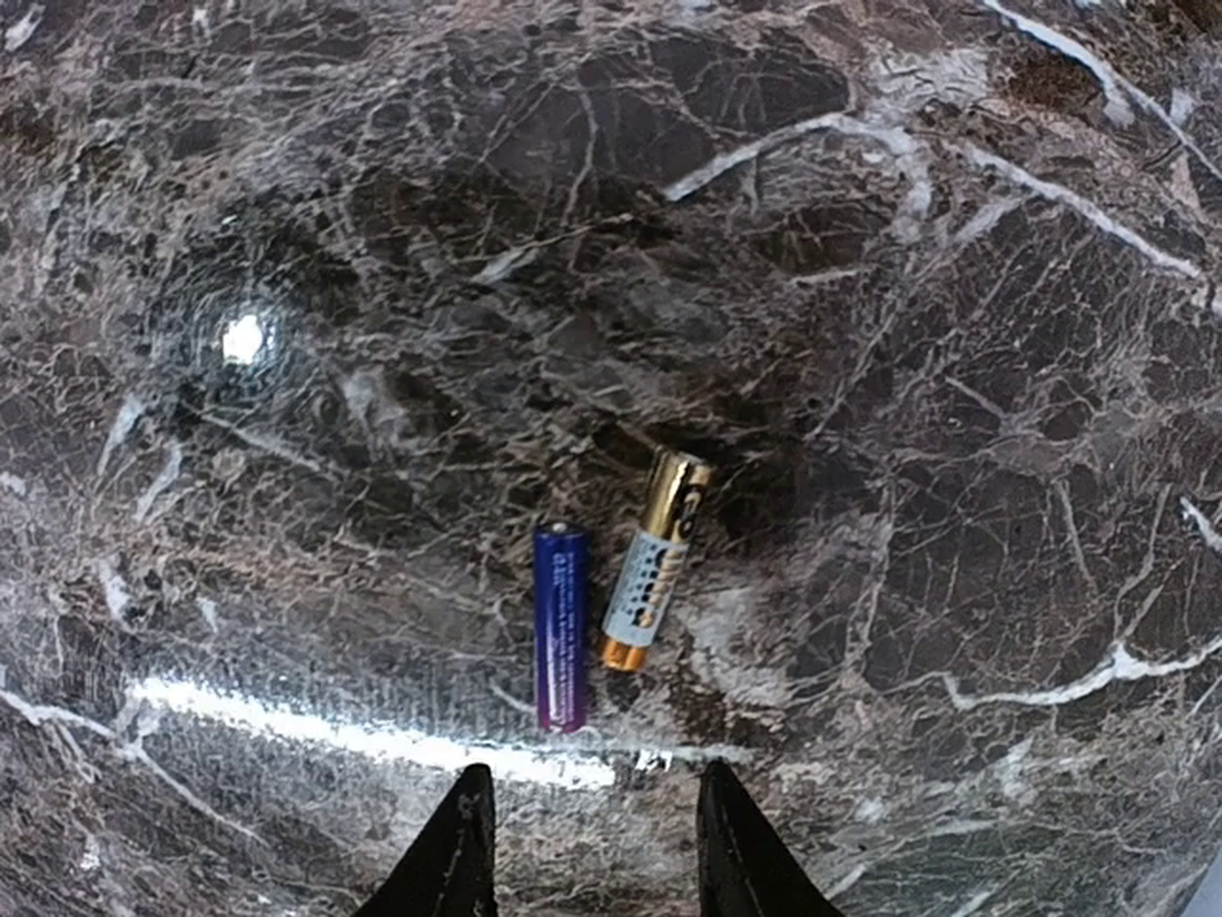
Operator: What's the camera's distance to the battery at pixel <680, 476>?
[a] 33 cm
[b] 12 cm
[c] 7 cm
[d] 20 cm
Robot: [b]
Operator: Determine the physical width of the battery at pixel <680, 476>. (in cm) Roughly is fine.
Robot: 1 cm
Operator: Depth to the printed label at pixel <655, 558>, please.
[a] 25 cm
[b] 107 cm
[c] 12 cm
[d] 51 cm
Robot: [c]
